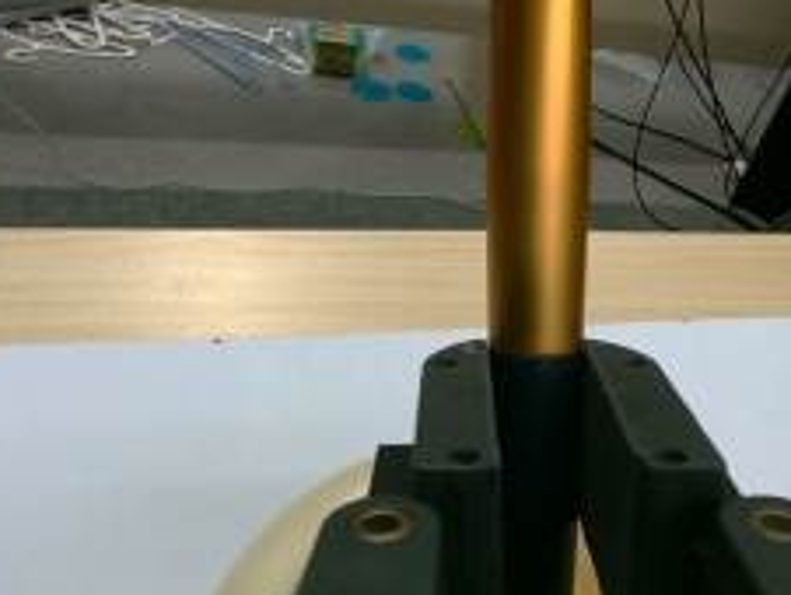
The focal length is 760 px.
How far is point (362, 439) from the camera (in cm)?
26.1
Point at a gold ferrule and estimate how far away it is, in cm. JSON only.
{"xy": [540, 5], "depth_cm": 8.4}
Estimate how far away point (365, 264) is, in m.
0.370
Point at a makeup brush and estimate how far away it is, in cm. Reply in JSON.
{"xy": [540, 75], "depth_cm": 8.4}
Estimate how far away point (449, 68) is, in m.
2.121
